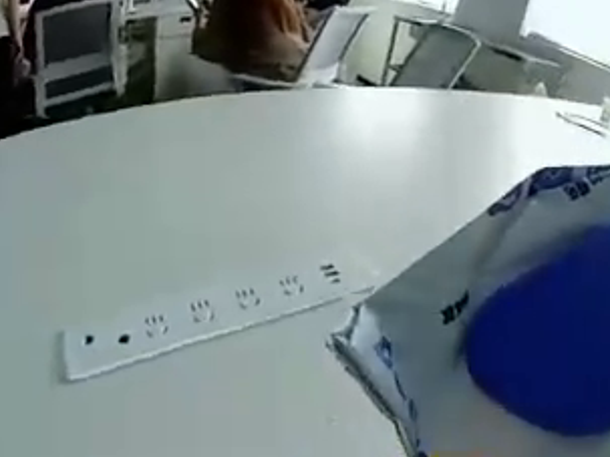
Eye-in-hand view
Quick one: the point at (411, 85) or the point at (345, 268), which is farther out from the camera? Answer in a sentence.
I think the point at (411, 85).
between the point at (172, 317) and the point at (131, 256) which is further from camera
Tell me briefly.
Farther: the point at (131, 256)
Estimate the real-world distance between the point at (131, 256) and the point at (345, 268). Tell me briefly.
Roughly 21.8 cm in a straight line.
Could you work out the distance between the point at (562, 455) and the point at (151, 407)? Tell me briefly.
26.0 cm or so.
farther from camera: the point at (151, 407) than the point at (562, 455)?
yes
